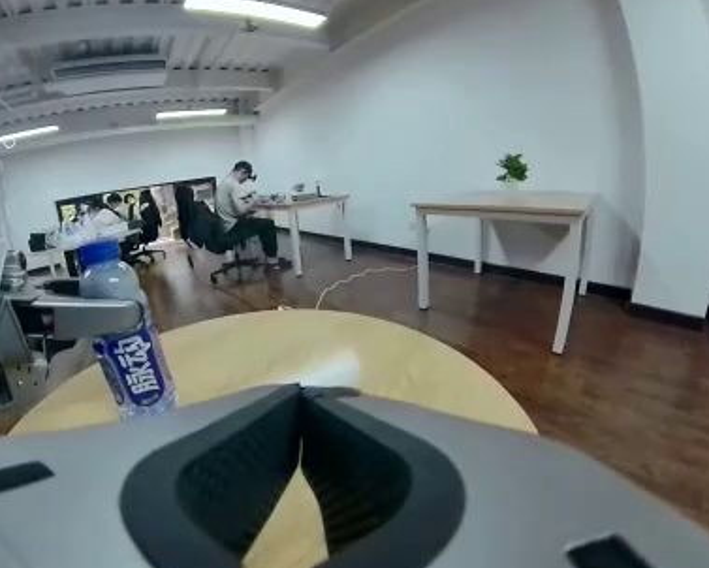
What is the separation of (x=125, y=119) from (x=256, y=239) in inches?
133.54

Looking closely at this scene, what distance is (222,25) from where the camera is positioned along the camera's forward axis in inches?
74.55

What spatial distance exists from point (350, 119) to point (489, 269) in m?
2.190

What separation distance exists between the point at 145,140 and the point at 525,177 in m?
5.337

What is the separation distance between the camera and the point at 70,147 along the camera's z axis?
9.518 feet

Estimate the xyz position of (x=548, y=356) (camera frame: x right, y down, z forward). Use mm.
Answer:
(988, 379, 1376)

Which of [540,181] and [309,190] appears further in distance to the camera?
[309,190]

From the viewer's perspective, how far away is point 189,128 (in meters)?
4.094

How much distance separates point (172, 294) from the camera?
2.384 m

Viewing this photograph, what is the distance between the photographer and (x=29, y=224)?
2837 mm

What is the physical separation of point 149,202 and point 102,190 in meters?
1.112

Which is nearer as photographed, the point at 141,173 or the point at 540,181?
the point at 540,181

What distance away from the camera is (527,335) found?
1.563m

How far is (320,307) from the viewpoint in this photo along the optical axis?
2.044 meters

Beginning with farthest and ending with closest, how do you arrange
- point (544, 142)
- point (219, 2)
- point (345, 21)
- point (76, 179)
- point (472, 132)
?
point (76, 179) > point (345, 21) > point (472, 132) > point (544, 142) > point (219, 2)

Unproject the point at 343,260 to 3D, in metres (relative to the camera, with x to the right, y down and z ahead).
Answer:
(-0.118, -0.251, 3.096)

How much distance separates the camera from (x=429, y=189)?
2618 mm

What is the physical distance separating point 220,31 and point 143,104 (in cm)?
271.8

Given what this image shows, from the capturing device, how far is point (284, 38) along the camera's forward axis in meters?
2.372

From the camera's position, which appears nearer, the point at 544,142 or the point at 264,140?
the point at 544,142

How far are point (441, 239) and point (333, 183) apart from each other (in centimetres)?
164.9

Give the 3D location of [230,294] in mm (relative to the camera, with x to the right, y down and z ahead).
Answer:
(-1070, 107, 2345)

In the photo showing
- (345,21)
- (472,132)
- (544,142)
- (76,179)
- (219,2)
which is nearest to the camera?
(219,2)
